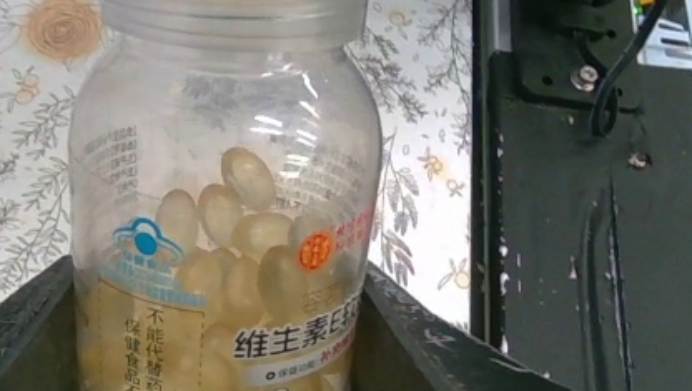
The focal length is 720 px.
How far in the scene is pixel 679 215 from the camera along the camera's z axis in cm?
41.4

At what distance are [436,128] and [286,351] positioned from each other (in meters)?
0.312

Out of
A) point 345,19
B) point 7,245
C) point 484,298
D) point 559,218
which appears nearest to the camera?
point 345,19

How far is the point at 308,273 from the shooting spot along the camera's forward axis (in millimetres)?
103

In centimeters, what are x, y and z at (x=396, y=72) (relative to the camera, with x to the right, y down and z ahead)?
(2.7, -7.0, 41.8)

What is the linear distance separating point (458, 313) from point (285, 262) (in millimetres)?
280

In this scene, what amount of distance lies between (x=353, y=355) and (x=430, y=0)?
351 millimetres

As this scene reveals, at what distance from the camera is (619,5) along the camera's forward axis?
45.8cm

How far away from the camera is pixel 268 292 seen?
0.101m

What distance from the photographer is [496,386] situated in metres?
0.085

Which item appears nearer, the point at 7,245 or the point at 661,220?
the point at 7,245

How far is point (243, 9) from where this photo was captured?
0.087 metres

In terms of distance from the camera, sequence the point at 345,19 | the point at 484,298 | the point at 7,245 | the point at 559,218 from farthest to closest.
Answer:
the point at 559,218 → the point at 484,298 → the point at 7,245 → the point at 345,19

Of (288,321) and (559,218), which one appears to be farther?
(559,218)

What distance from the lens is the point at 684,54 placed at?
0.462 metres

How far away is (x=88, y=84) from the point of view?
0.100 m

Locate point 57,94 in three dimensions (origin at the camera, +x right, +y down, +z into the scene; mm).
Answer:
(-156, -55, 367)

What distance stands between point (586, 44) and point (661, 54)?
0.172ft

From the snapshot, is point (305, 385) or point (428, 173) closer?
point (305, 385)

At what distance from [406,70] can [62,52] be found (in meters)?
0.195

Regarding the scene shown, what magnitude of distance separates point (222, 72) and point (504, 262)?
0.312 meters

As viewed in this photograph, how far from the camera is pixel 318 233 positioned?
0.102 meters

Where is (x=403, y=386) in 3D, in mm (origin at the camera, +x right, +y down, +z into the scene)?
(7, 25, 96)
